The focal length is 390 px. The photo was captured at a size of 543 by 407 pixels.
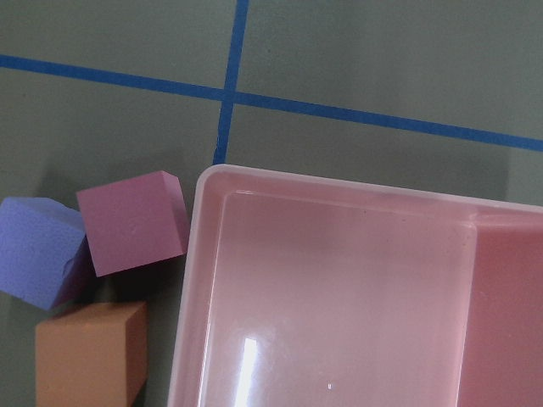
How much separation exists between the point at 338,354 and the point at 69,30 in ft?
1.16

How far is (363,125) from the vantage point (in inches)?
13.38

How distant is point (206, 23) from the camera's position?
0.33 meters

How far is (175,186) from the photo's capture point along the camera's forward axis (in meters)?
0.30

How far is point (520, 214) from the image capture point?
0.872 feet

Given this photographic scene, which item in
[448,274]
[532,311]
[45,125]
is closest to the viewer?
[532,311]

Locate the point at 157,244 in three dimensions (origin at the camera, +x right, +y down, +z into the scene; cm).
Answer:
(-7.8, 2.9, 26.9)

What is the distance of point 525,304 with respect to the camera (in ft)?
0.94

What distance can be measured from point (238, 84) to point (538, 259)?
26.7 centimetres

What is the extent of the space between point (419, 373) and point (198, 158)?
265 mm

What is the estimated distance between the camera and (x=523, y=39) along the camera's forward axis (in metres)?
0.35

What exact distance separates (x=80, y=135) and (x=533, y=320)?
1.229 ft

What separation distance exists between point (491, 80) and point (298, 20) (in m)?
0.18

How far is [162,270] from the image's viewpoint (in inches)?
12.82

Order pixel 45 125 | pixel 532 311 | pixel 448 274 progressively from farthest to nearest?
pixel 448 274 > pixel 45 125 > pixel 532 311

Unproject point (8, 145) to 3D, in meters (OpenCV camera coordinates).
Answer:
(-0.214, -0.046, 0.317)

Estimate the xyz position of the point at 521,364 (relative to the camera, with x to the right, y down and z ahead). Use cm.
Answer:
(18.2, 11.8, 28.4)

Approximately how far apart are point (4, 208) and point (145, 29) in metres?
0.18

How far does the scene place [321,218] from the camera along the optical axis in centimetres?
33.2

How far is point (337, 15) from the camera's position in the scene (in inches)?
13.34

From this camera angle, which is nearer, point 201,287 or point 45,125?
point 201,287

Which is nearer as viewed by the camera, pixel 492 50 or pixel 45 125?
pixel 45 125
